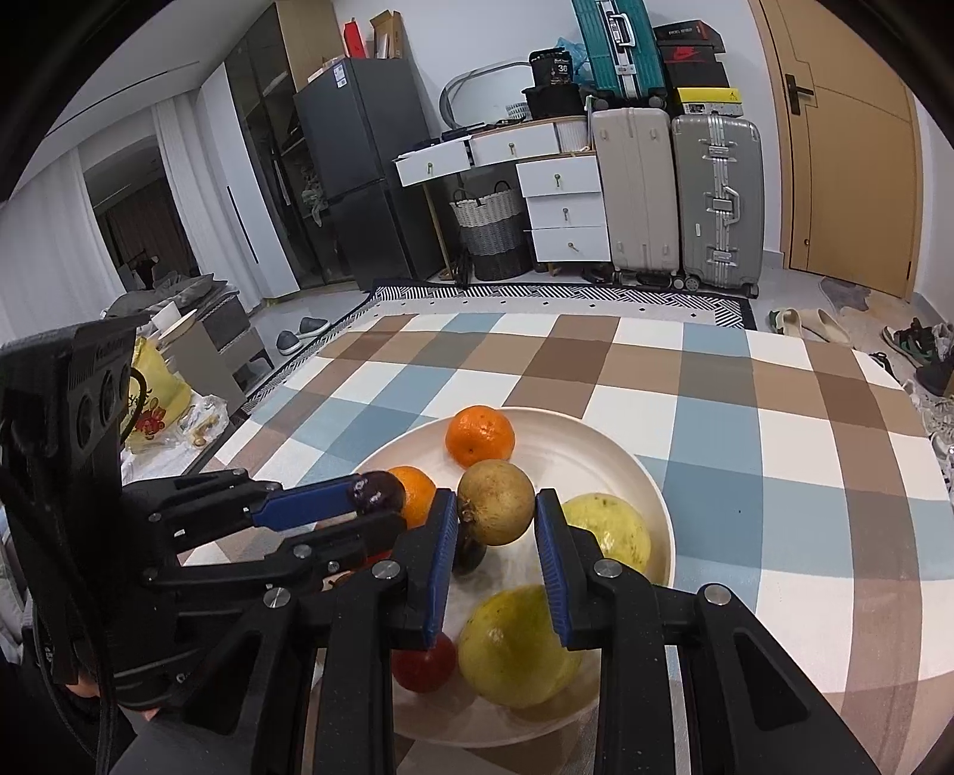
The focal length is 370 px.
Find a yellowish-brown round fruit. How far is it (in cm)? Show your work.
Pixel: (495, 493)
Edge pixels: (495, 459), (495, 545)
Apparent size = 545 − 459 = 86 px
Physical size ≈ 3.2 cm
Depth = focal length × physical size ÷ apparent size = 370 × 3.2 ÷ 86 = 13.8 cm
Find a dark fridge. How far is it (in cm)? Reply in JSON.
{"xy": [362, 117], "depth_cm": 167.7}
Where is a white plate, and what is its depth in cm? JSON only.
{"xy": [561, 453], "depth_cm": 27.1}
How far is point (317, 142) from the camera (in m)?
1.912
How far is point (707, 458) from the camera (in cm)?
24.5
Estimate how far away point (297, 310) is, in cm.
304.8
